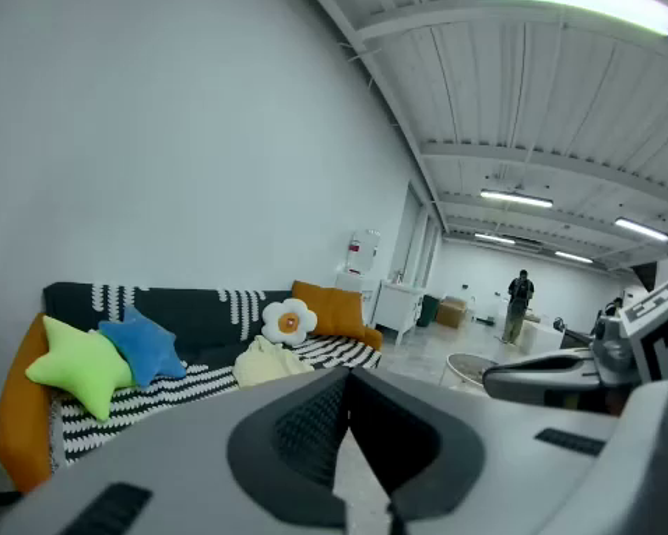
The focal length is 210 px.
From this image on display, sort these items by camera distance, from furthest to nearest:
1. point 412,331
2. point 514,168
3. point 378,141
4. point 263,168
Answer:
point 412,331 > point 514,168 > point 378,141 > point 263,168

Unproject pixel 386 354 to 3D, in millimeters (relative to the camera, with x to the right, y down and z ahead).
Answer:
(628, 1054, 2405)

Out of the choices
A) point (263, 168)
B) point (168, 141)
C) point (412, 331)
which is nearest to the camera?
point (168, 141)

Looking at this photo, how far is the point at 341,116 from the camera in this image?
1538 mm

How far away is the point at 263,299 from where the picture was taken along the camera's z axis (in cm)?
128.0

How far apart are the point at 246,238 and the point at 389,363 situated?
191.0 cm

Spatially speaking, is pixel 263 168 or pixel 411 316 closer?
pixel 263 168

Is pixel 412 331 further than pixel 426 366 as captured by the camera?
Yes

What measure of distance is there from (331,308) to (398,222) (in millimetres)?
2150

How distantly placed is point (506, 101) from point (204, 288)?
3.031 metres

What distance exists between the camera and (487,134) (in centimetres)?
203.0

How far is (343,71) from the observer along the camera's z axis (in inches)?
54.94

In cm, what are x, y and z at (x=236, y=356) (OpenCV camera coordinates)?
(-48.4, 44.3, 95.9)

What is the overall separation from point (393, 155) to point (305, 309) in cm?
226.6

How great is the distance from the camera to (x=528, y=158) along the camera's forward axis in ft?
5.962

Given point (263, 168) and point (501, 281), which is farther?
point (501, 281)

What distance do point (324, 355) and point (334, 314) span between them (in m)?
0.287

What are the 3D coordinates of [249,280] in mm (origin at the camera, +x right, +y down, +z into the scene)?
(-515, 77, 1242)

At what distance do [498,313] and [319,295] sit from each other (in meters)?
5.518

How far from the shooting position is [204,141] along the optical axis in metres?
0.838

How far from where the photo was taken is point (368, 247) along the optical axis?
196.2cm

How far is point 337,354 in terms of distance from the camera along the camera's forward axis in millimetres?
1242

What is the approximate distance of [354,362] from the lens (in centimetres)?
119.2
